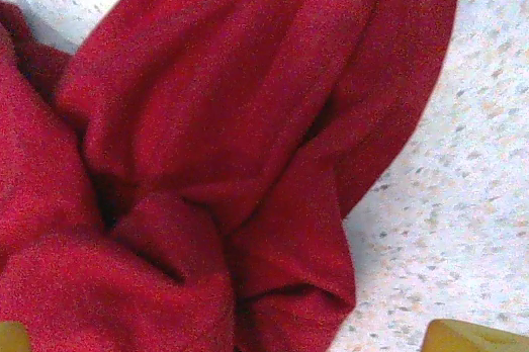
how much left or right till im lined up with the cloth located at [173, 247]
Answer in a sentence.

With respect to the gripper tips, the lateral displacement of the cloth located at [173, 247] is 0.017 m left.

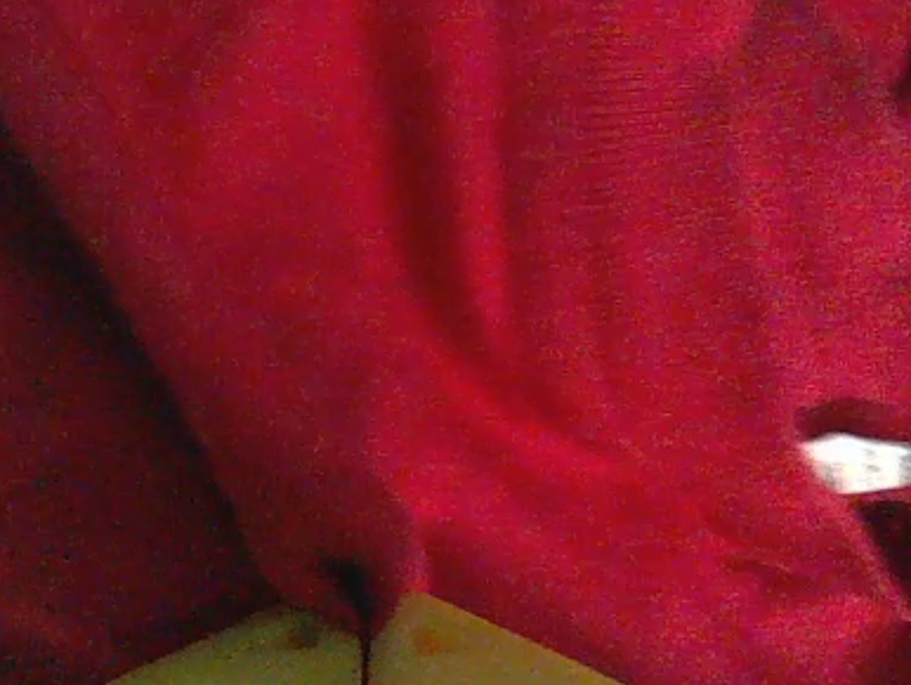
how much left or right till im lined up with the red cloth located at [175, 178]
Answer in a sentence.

With respect to the gripper tips, the lateral displacement of the red cloth located at [175, 178] is 0.017 m left.

